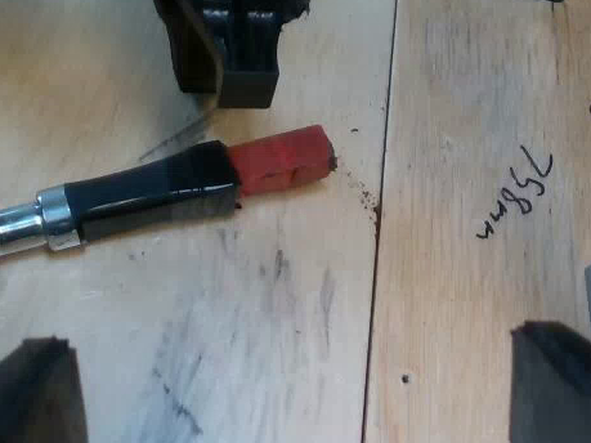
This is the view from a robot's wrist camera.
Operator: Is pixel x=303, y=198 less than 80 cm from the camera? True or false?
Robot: True
